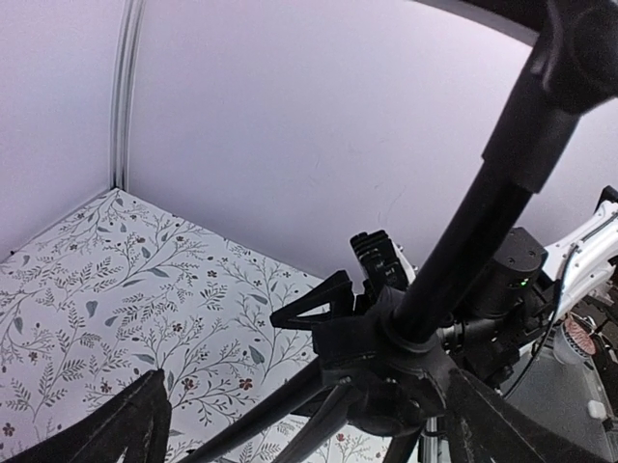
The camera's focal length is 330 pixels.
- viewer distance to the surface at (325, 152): 22 inches
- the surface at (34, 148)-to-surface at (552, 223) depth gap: 4 inches
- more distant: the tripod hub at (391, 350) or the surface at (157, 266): the surface at (157, 266)
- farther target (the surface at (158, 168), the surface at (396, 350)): the surface at (158, 168)
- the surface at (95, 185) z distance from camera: 24 inches
